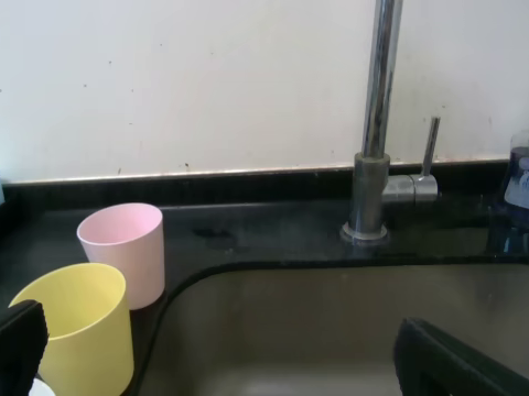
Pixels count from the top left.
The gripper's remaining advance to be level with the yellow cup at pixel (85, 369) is 5 centimeters.
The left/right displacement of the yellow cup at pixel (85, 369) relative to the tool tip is 9 centimeters left.
